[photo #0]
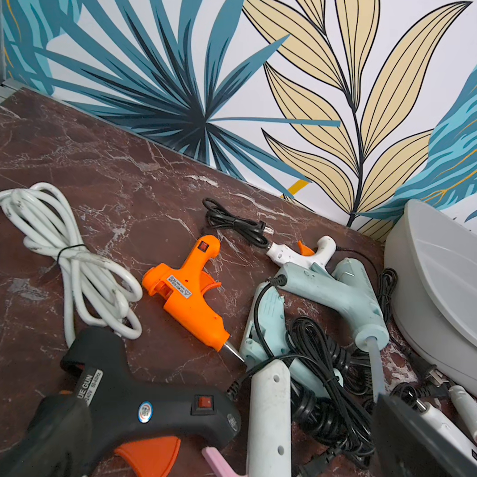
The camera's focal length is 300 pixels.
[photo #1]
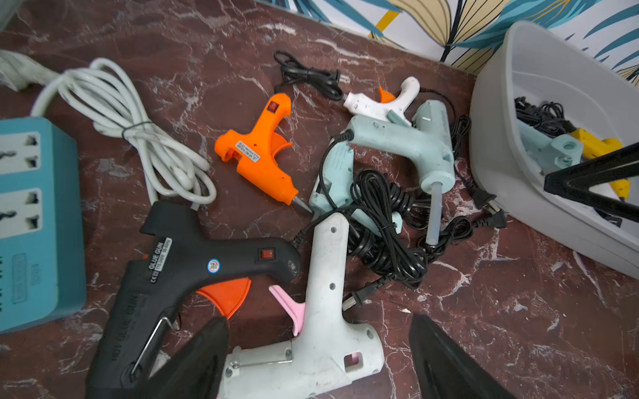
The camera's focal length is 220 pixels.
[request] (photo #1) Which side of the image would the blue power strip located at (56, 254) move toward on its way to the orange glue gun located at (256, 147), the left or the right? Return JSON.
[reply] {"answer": "right"}
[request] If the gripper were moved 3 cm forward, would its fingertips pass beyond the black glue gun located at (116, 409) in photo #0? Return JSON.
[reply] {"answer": false}
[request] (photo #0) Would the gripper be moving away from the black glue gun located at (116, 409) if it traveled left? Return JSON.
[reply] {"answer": false}
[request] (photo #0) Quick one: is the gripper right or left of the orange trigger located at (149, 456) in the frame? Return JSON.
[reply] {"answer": "right"}
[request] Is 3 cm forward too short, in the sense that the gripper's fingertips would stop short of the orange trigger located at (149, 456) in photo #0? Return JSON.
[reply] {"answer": true}
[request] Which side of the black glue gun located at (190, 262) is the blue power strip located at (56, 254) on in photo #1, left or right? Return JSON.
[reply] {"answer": "left"}
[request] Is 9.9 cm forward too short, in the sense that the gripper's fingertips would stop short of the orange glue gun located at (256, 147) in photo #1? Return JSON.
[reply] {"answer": true}
